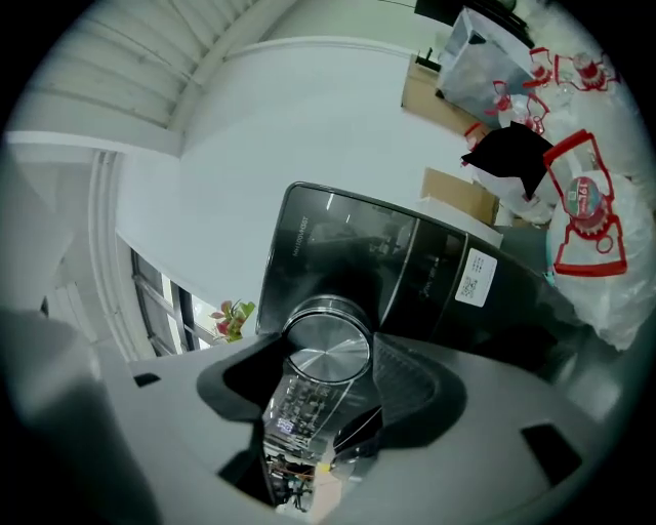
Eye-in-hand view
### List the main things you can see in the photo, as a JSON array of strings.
["black glossy appliance", "round silver knob", "white sticker with a square code", "white bags with red handles", "cardboard boxes", "plant with green and reddish leaves", "window", "gripper"]

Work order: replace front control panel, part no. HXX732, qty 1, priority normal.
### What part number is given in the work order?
Part no. HXX732

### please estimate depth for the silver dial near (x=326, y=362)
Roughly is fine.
It's 10 cm away.

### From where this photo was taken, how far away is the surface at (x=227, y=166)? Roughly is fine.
87 cm or so.

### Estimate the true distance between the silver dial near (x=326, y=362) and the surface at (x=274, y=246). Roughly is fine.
That's roughly 9 cm.

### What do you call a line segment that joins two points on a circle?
It is called a chord.

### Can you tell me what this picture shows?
A fisheye view from a gripper shows a glossy black appliance with a round silver knob, with white bags with red handles, cardboard boxes and a plant in the white room around it.

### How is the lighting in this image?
The room is brightly lit, but the fisheye view goes black at the corners.

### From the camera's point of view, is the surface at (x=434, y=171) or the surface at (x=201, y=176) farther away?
The surface at (x=201, y=176) is farther.

